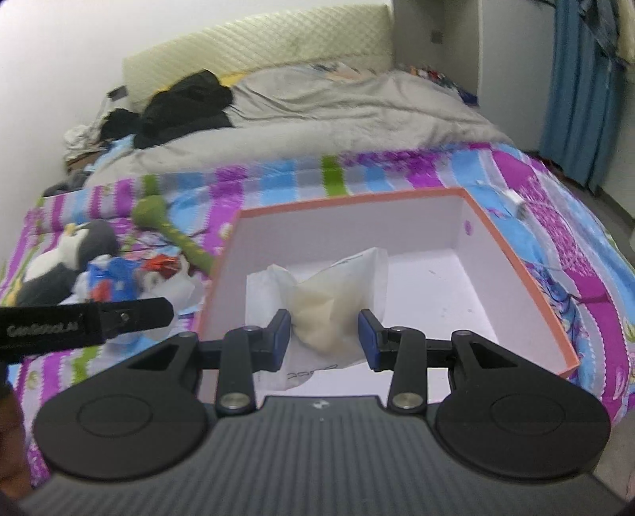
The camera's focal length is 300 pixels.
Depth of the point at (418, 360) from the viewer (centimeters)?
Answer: 8.1 cm
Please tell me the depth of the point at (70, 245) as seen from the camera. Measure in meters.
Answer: 0.442 m
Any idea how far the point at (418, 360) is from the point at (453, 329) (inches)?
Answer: 12.1 in
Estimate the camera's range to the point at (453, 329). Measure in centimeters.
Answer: 34.3 cm
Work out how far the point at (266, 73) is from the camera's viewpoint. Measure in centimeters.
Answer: 100.2 cm
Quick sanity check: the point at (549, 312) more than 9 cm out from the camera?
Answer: Yes
